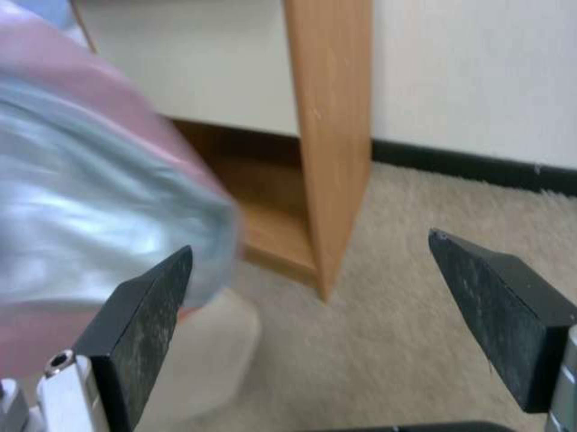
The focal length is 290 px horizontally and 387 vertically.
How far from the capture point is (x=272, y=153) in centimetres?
77.3

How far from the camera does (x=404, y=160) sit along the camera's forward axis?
0.786 m

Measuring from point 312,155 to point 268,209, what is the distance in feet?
0.840

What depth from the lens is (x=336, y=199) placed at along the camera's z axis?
0.549 m

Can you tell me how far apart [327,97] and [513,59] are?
16.94 inches

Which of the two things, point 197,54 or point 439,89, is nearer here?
point 197,54

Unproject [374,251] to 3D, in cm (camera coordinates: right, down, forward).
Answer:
(19.1, 5.8, 64.9)

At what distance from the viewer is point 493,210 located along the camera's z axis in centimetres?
65.8

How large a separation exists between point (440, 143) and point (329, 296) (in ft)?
1.384

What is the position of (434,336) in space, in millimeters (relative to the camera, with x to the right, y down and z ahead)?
(264, 163, 528)

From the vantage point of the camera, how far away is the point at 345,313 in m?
0.577

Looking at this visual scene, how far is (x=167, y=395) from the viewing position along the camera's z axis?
535mm

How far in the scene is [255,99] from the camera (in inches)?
16.95

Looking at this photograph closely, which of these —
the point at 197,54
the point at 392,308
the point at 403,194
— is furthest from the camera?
the point at 403,194

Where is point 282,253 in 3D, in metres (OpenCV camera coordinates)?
(-0.013, 0.055, 0.594)

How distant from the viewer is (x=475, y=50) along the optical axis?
595mm

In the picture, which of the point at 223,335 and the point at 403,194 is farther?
the point at 403,194

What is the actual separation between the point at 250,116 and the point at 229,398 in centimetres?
36.8

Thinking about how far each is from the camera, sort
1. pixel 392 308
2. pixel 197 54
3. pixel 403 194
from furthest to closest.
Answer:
1. pixel 403 194
2. pixel 392 308
3. pixel 197 54

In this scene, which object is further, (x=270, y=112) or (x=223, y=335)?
(x=223, y=335)

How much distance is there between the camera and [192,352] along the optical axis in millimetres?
575

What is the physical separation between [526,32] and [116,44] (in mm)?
741

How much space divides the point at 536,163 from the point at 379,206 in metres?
0.360
